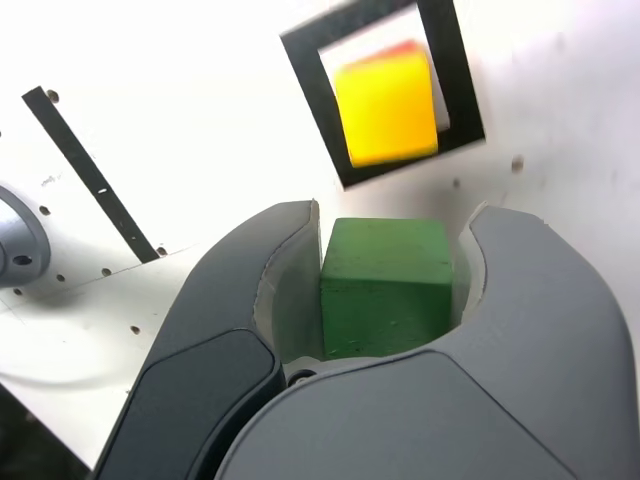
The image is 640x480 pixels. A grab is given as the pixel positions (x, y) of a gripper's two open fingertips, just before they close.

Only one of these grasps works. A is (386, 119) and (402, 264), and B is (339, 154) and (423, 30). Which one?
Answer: B

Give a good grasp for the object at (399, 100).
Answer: [[326, 114], [450, 87]]

